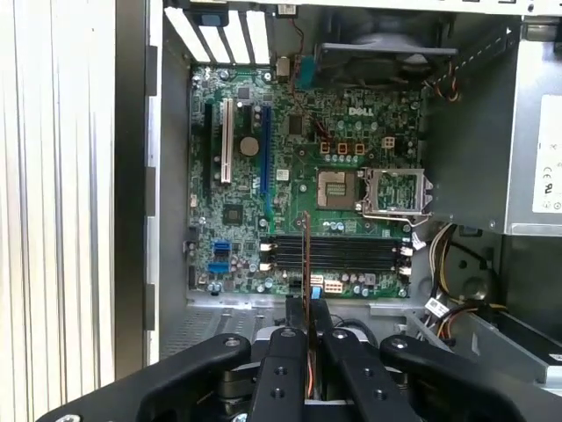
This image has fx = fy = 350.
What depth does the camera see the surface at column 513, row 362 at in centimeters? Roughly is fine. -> about 28 cm
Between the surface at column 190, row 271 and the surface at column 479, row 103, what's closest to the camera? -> the surface at column 479, row 103
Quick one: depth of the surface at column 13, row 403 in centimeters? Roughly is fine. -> about 41 cm
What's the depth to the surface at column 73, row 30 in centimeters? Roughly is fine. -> about 37 cm
